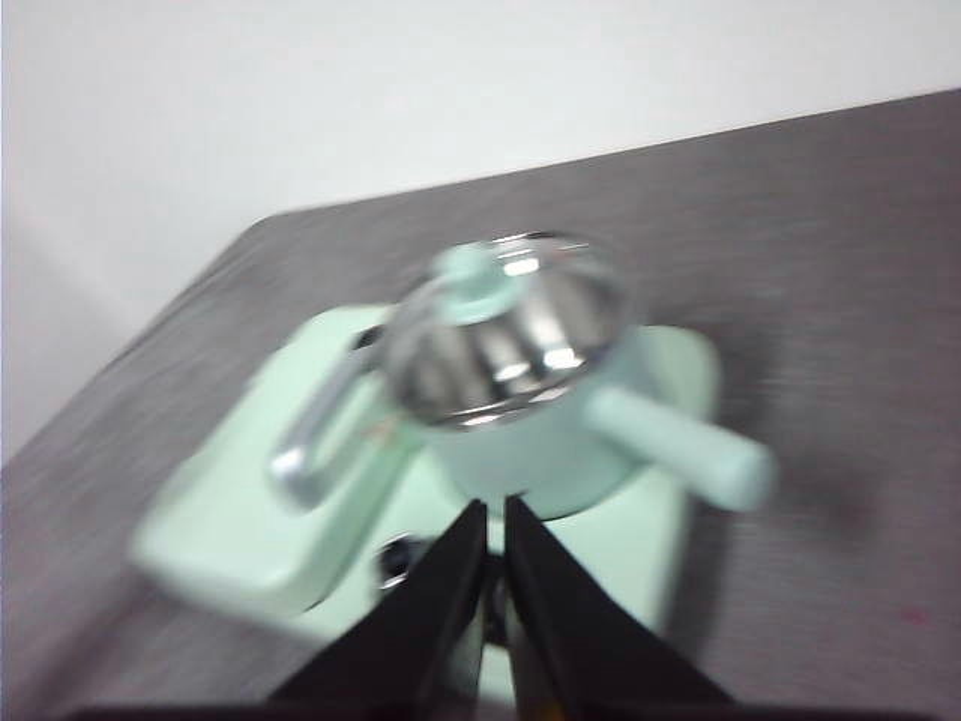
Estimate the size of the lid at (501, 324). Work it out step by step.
Actual size ≈ 14.9 cm
Edge pixels: (380, 365), (622, 284)
Apparent size = √((622 − 380)² + (365 − 284)²) = 255 px
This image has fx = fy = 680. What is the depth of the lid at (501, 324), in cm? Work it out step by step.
Distance = focal length × actual size / apparent size = 680 × 14.9 / 255 = 39.7 cm
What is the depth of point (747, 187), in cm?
63.2
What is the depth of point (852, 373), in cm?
43.6
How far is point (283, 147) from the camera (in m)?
0.99
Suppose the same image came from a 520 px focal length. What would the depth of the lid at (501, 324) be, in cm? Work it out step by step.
Distance = focal length × actual size / apparent size = 520 × 14.9 / 255 = 30.4 cm
